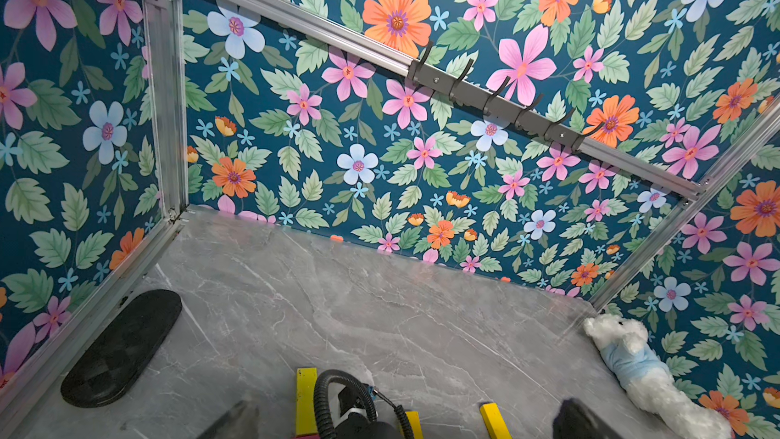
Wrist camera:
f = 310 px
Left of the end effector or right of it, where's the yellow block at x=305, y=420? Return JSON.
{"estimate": "left"}
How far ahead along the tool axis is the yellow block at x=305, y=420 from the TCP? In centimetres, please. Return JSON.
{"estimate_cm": 20.6}
